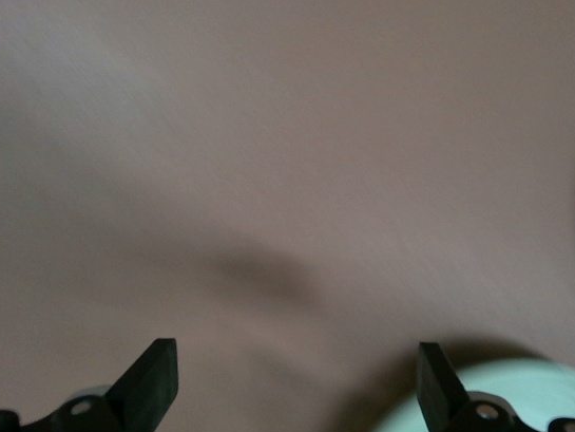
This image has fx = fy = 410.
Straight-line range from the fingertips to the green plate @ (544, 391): 16 centimeters.
